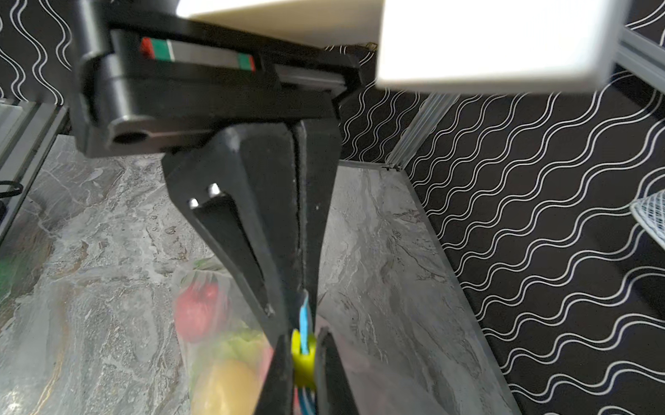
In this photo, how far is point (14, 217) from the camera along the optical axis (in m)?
0.341

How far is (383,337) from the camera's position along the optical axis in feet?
1.528

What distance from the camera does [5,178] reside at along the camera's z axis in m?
0.357

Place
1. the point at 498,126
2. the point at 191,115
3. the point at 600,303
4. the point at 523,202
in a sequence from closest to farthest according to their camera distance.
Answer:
the point at 191,115
the point at 600,303
the point at 523,202
the point at 498,126

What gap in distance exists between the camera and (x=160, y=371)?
1.066 feet

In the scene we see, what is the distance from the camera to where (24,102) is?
0.426 metres

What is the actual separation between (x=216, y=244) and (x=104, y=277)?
13.93 inches

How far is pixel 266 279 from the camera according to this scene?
100 mm

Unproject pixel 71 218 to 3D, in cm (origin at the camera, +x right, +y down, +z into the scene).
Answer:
(-37.3, 1.5, 36.9)

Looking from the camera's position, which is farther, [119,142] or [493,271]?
[493,271]

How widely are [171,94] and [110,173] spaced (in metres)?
0.488

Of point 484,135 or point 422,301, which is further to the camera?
point 484,135

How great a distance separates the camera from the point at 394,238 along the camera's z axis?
594 mm

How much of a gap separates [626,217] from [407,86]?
52.2 centimetres

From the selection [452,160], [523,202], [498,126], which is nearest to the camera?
[523,202]

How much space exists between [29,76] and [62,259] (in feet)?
1.015

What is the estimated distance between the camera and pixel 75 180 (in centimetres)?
39.8

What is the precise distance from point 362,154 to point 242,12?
705mm

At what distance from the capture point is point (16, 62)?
0.383 meters

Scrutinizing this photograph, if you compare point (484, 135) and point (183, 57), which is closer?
point (183, 57)

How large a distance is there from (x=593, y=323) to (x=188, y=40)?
1.884 ft

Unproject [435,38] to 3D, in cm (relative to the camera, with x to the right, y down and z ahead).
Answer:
(1.5, -2.3, 4.1)

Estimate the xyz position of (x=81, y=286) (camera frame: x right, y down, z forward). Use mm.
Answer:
(-318, 94, 333)
